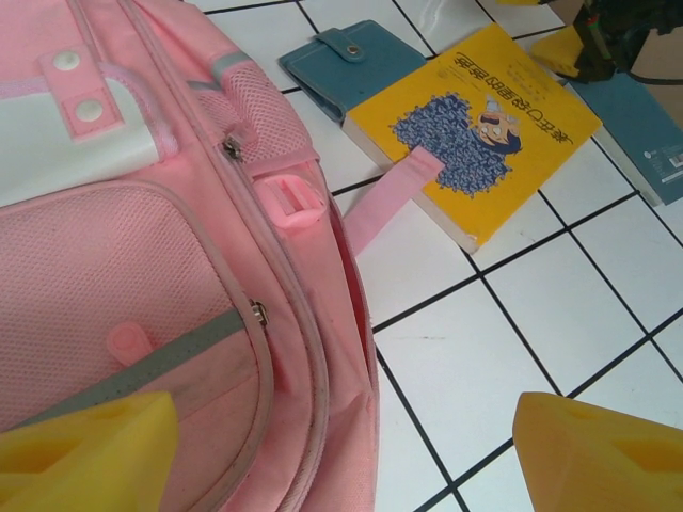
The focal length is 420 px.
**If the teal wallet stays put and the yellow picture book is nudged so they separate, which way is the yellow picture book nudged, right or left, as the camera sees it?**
right

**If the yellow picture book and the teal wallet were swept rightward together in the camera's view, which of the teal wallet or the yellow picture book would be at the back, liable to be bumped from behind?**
the teal wallet

